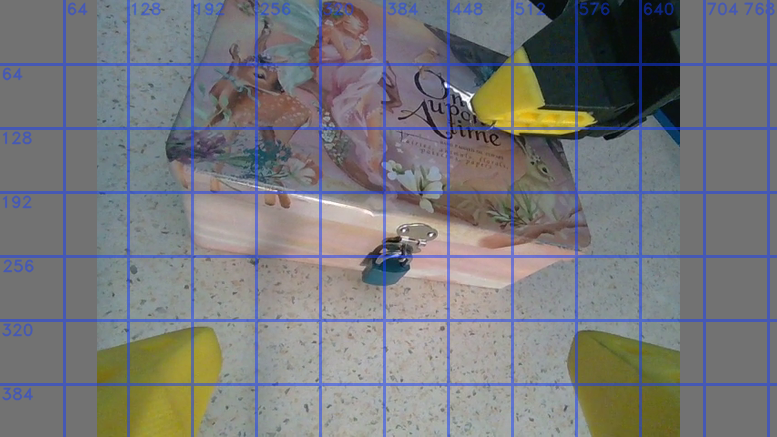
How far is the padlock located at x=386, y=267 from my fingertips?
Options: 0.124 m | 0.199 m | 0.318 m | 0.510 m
0.124 m
